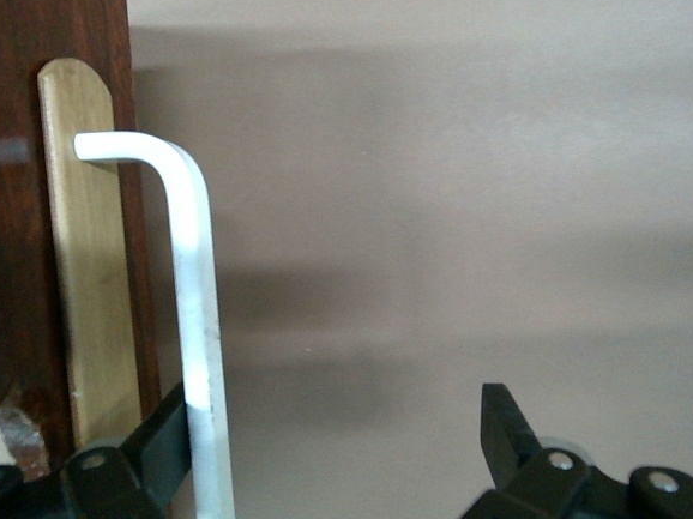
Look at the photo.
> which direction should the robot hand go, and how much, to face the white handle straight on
0.046 m to the left; 0.085 m up
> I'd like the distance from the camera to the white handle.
about 0.130 m
